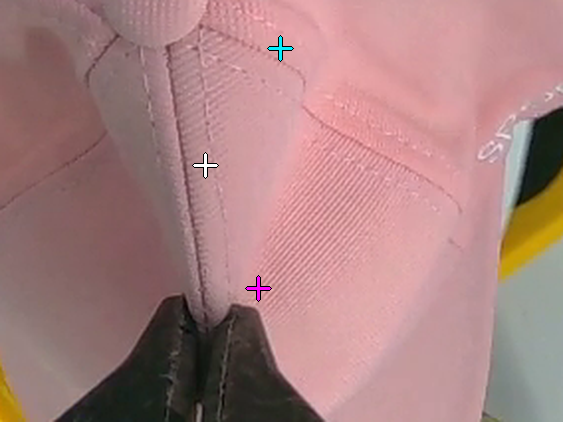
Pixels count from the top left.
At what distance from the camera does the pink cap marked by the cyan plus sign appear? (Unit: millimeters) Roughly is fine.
133

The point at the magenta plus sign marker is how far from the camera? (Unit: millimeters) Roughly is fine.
143

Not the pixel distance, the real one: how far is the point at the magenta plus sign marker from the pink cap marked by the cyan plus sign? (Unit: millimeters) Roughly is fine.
43

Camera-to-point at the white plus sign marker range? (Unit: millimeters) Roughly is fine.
127

